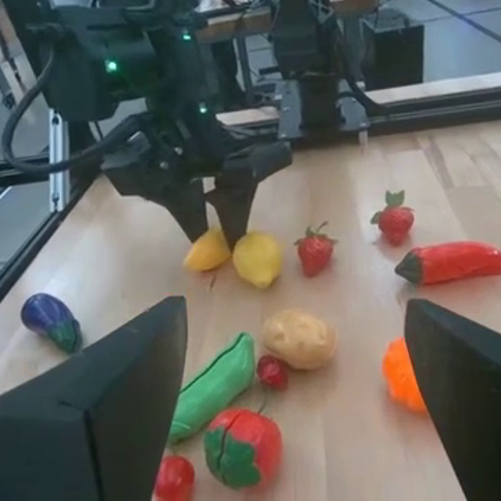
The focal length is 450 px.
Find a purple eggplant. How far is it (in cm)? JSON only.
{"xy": [48, 319], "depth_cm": 38.6}
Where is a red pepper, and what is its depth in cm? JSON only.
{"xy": [441, 263], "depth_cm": 36.1}
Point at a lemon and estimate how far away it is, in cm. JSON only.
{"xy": [255, 252], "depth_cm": 40.9}
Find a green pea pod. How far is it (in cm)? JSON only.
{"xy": [224, 377], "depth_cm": 30.4}
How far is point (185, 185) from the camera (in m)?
0.404
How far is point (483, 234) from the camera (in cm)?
41.7
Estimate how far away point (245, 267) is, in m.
0.410
